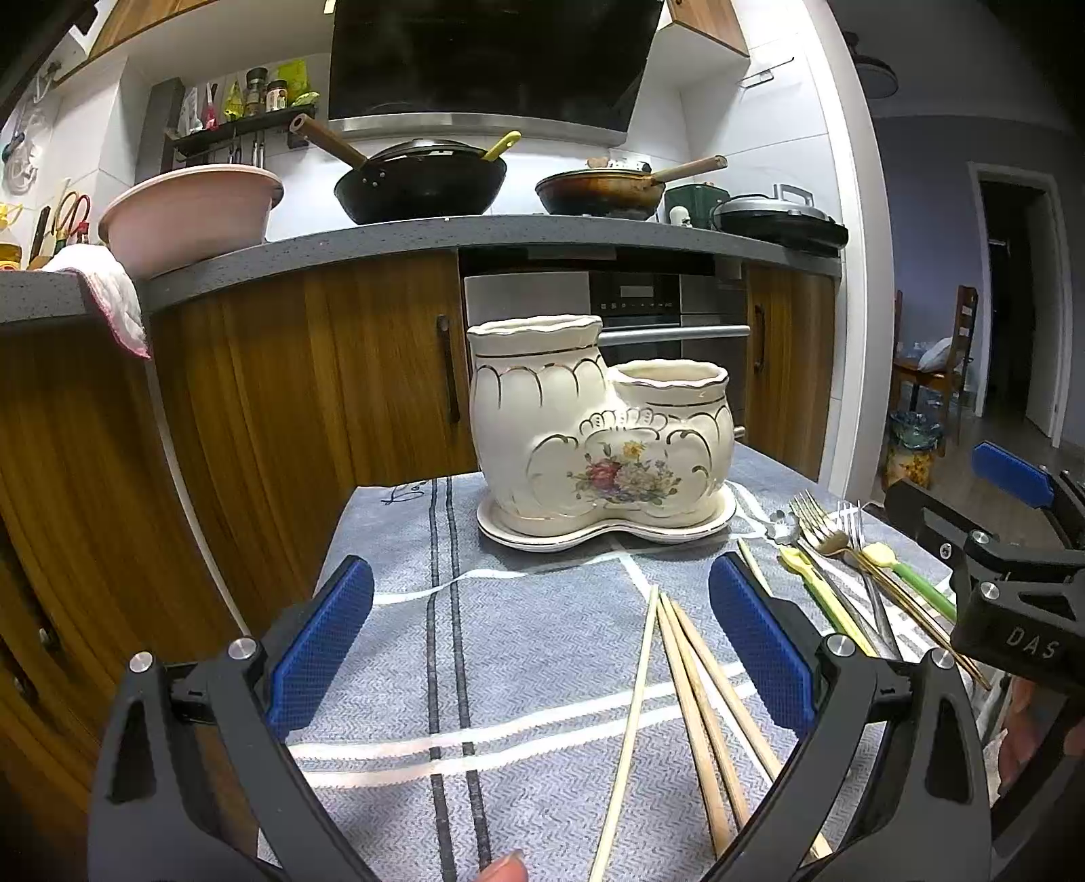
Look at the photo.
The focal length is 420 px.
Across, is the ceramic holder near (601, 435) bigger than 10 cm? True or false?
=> true
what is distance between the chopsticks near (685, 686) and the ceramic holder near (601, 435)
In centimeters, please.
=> 14.7 cm
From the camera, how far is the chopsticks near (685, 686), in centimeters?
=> 16.5 cm
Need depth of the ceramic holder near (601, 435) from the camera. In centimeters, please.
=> 24.4 cm
